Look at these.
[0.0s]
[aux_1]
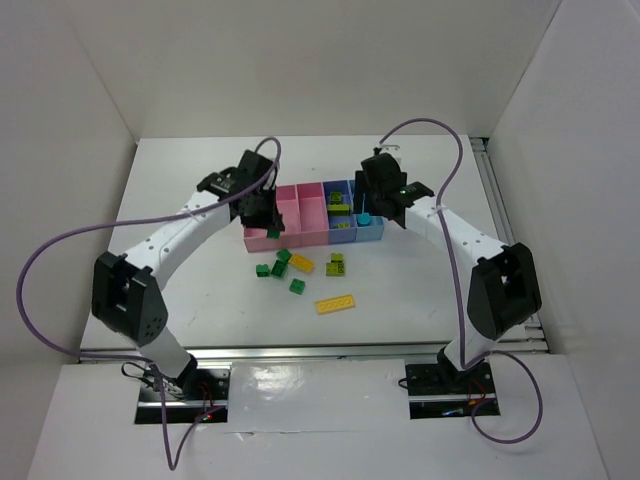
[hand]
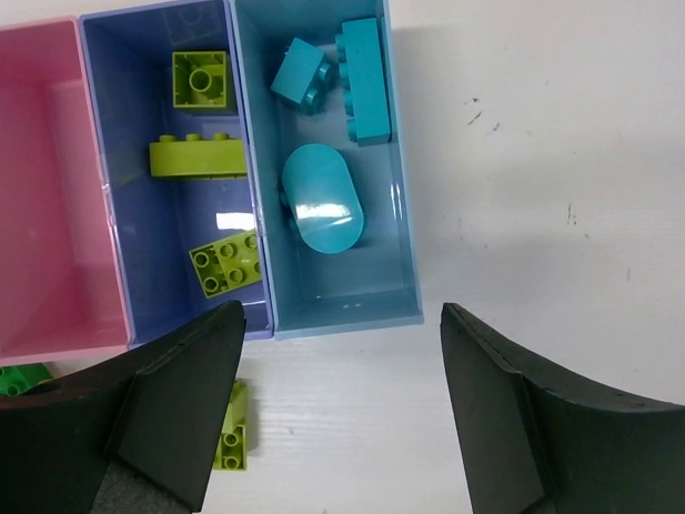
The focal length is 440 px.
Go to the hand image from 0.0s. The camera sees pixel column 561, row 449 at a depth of 59 millimeters.
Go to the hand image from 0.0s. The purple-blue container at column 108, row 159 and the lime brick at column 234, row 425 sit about 170 millimeters from each other.
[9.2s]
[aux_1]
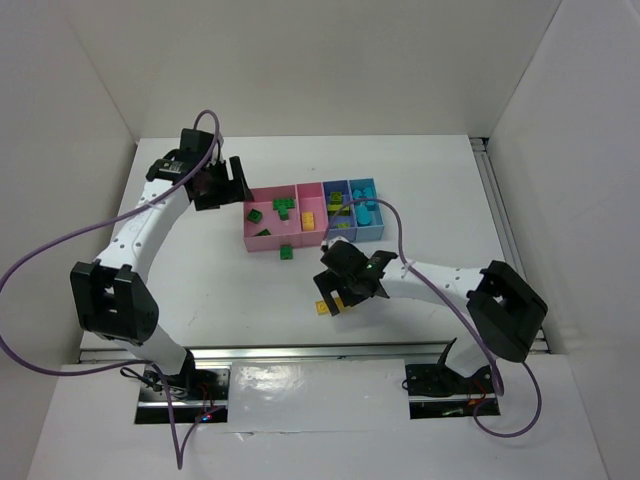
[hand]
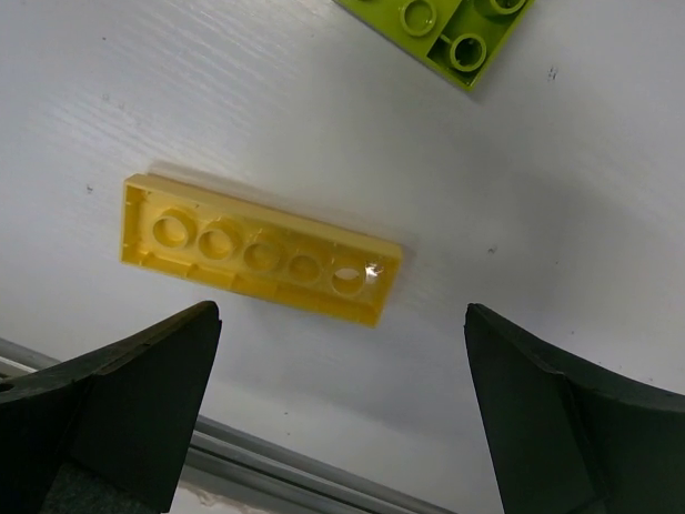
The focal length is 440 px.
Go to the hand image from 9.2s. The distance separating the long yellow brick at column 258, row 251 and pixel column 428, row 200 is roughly 63 millimeters.
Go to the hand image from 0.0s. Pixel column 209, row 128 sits 279 millimeters from the camera.
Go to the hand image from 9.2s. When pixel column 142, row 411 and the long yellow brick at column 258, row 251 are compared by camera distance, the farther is the long yellow brick at column 258, row 251.
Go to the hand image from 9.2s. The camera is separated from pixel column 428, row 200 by 152 millimeters.
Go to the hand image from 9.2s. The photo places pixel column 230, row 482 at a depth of 223 millimeters.
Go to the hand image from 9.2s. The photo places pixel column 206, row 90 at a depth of 140 millimeters.
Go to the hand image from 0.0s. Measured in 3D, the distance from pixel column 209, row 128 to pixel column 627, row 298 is 288 millimeters.
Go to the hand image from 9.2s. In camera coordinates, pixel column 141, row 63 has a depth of 138 millimeters.
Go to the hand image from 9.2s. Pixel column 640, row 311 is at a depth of 168 millimeters.
